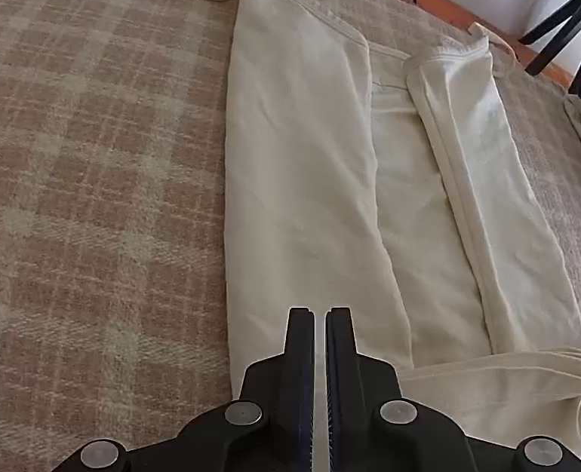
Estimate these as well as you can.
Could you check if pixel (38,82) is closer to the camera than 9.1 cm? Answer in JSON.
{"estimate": false}
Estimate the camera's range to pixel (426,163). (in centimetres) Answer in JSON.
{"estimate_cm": 26.6}
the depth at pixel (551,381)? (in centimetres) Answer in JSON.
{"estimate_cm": 16.0}
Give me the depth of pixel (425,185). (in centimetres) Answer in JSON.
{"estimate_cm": 25.2}
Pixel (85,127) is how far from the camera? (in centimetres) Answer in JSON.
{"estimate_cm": 18.8}
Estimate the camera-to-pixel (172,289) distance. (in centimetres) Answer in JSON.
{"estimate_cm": 16.8}
